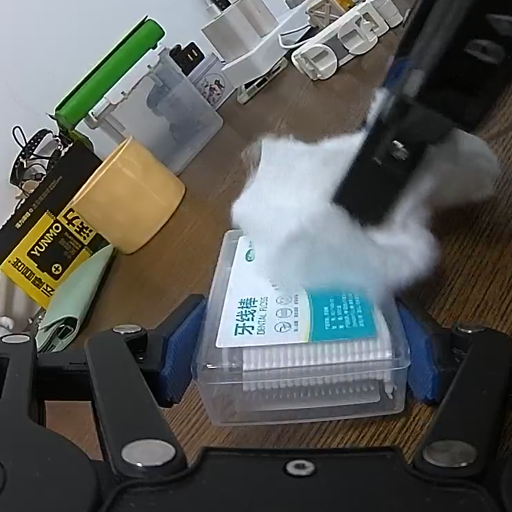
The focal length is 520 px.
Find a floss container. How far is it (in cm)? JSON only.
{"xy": [281, 355], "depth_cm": 12.5}
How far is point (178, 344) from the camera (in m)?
0.11
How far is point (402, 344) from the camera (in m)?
0.12
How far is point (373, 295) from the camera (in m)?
0.14
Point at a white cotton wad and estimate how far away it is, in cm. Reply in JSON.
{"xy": [308, 243], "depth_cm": 14.5}
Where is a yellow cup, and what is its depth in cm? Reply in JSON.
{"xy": [132, 193], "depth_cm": 45.8}
